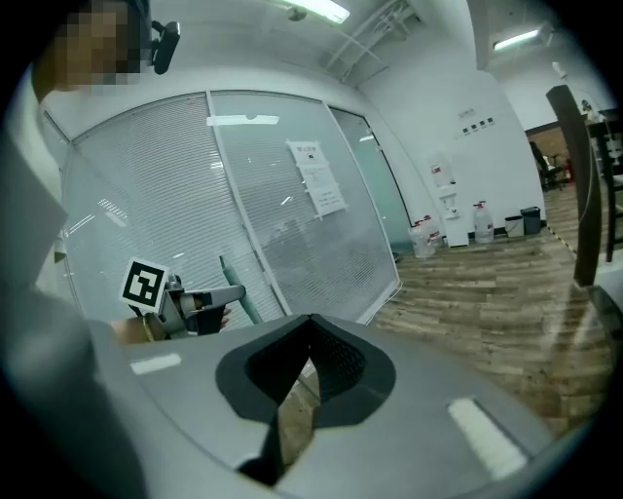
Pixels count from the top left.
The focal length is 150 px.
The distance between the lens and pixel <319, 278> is 1.08 m.
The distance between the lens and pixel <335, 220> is 1.21 m.
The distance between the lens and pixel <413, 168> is 1.88 m.
